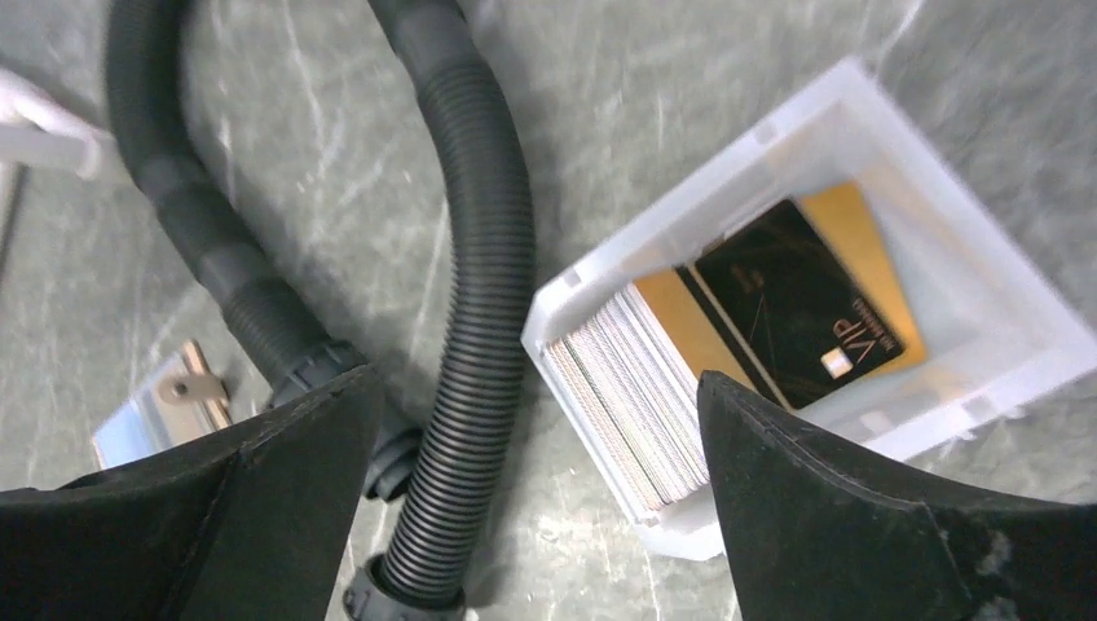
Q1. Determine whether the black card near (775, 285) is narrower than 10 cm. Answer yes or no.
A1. Yes.

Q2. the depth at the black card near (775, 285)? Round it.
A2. The black card near (775, 285) sits about 0.26 m away.

